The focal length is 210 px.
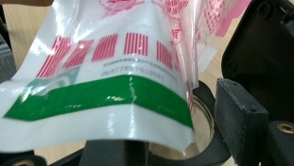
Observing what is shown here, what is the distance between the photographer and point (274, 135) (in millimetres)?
61

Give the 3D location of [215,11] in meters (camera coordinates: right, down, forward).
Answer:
(0.048, -0.051, 0.141)

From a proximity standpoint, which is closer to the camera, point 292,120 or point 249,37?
point 292,120

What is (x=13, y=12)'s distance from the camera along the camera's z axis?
14.95 inches

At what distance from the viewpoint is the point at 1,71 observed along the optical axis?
1.147 metres

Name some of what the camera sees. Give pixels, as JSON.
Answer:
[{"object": "glass jar", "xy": [189, 157]}]

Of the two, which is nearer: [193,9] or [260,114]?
[260,114]

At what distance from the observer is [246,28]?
12.9cm

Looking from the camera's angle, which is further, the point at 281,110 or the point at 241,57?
the point at 241,57

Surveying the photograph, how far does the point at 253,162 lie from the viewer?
0.230ft

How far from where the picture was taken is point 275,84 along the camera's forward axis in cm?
11.3

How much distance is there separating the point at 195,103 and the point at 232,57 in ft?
0.146

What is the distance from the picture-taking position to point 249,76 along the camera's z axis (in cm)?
13.3

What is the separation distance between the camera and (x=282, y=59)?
0.106 meters

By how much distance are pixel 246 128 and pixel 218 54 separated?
26.1cm

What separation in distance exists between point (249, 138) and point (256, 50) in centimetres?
7.6

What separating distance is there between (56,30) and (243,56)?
122 millimetres

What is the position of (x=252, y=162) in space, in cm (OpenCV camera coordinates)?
(3.8, 2.9, 7.0)
